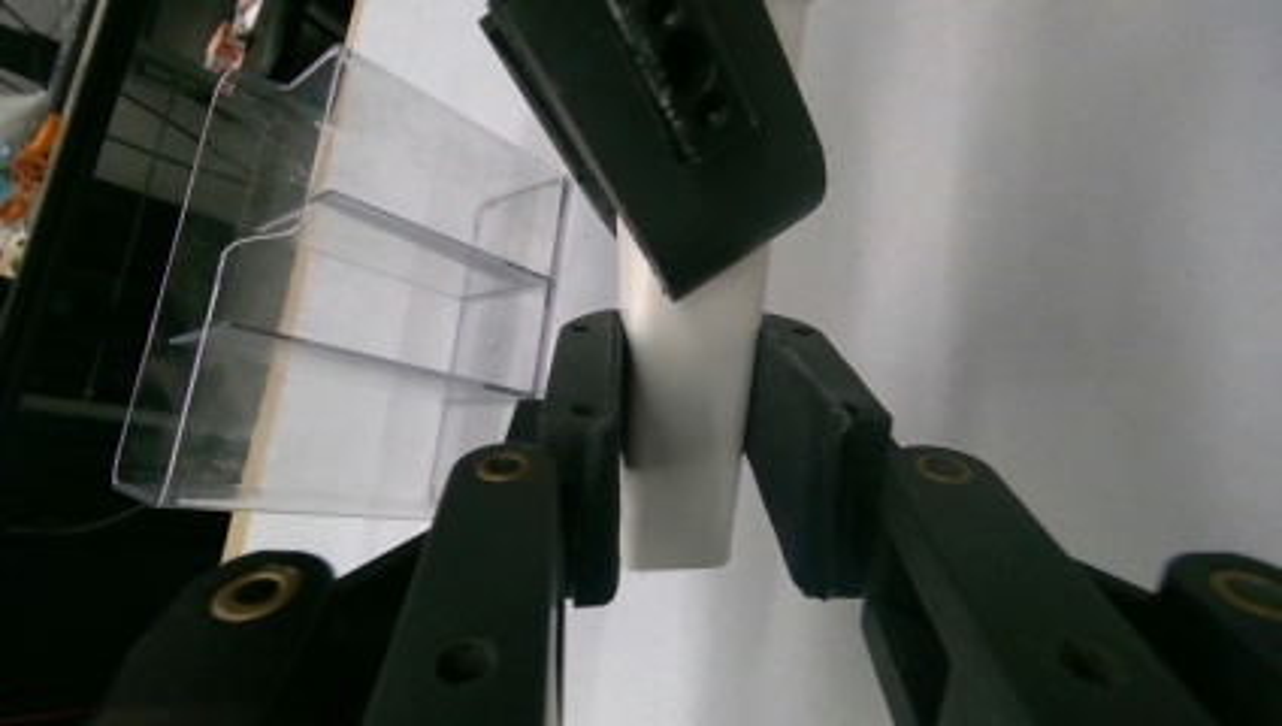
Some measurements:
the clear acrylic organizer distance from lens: 7.0 inches
